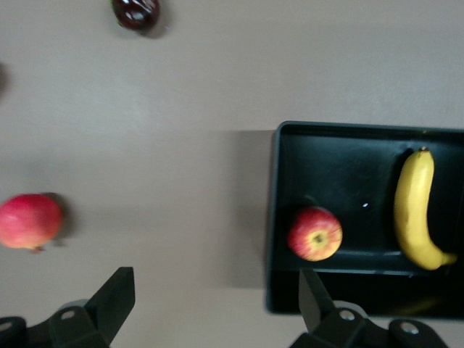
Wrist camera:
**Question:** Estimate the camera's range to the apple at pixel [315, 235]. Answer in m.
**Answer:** Roughly 0.374 m

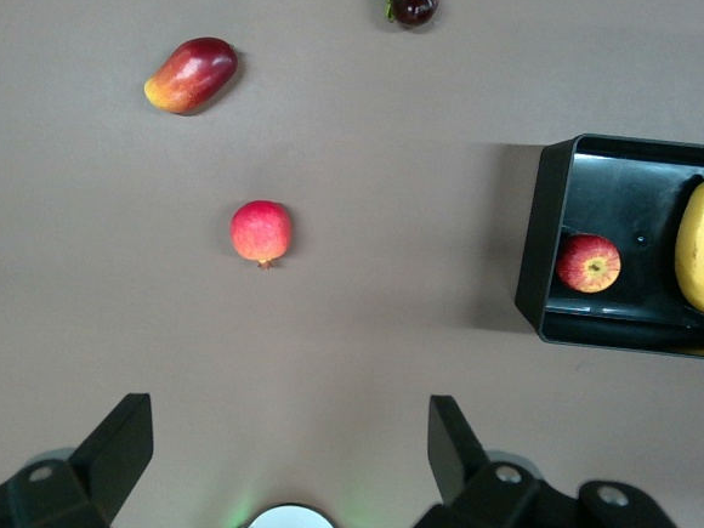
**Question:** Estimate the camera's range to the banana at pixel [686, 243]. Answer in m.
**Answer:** Roughly 0.596 m

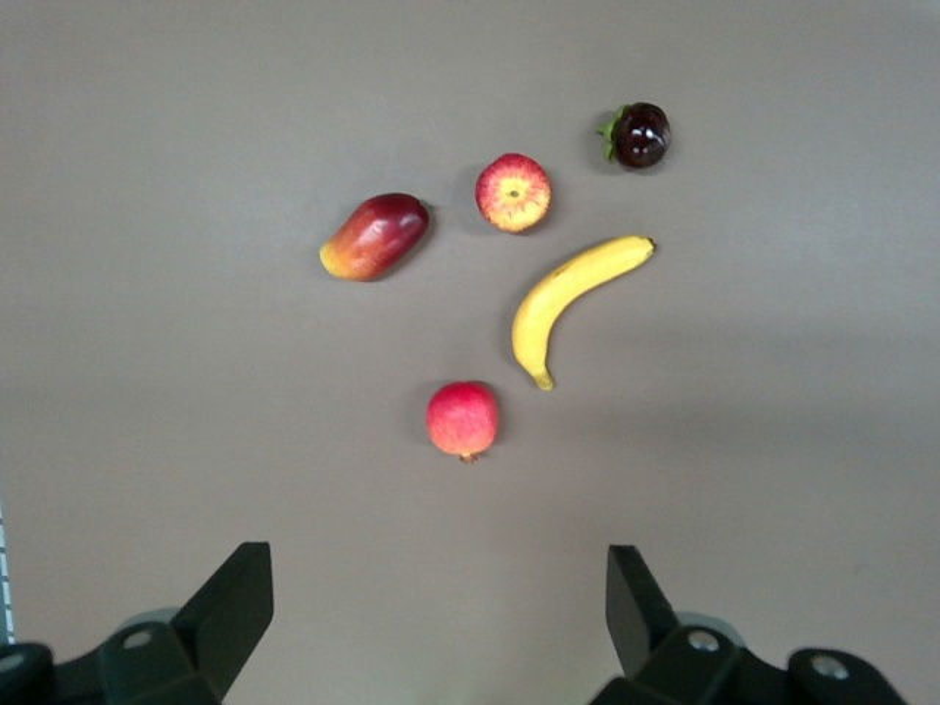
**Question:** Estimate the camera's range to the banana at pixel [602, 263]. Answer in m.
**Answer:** Roughly 0.574 m

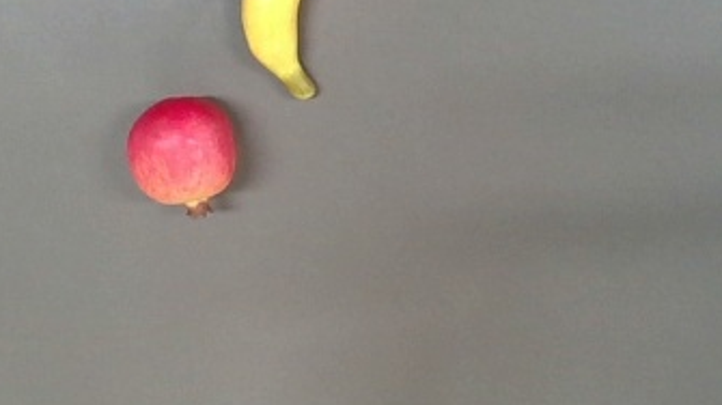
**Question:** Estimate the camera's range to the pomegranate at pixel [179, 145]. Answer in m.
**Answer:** Roughly 0.574 m

